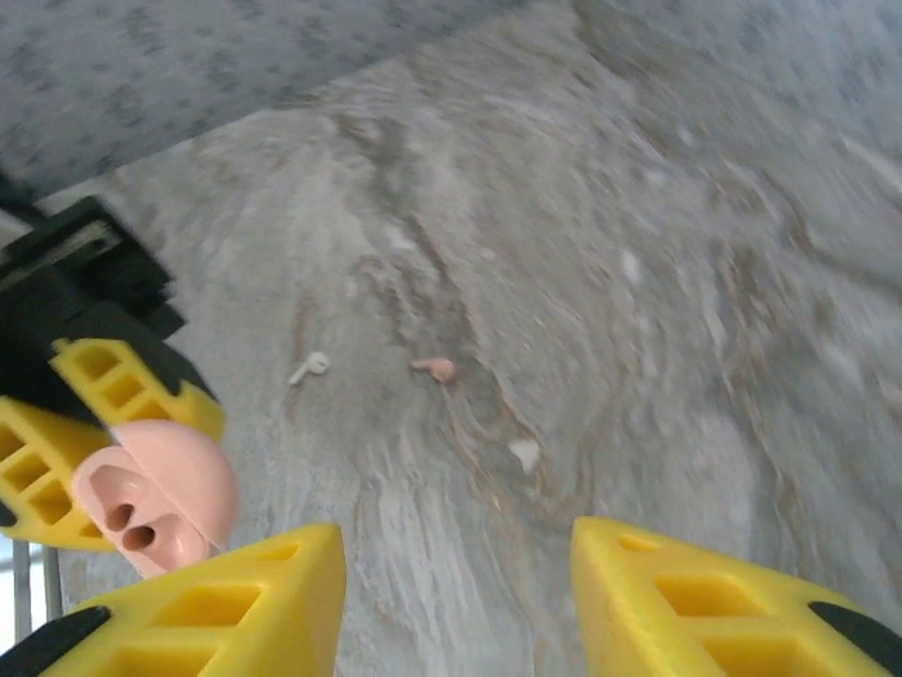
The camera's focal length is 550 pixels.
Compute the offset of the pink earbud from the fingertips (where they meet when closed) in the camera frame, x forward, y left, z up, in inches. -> (11.9, 0.5, 0.5)
